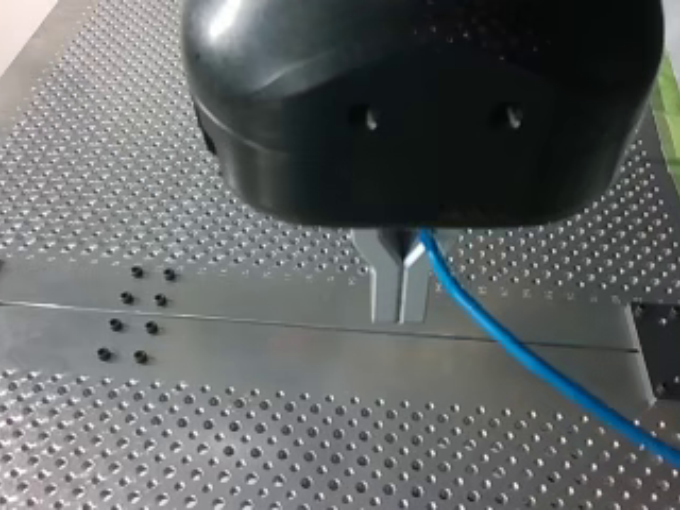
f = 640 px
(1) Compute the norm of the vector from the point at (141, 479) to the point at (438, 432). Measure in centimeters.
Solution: 22.2 centimeters
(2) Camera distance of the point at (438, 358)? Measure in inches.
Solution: Estimated at 21.2 inches.
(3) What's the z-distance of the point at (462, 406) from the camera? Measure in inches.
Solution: The point at (462, 406) sits about 20.0 inches away.
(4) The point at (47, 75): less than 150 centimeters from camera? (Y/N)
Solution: Y
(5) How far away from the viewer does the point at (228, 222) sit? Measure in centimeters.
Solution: Somewhere near 64.3 centimeters.
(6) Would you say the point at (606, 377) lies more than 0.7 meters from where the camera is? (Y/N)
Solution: N
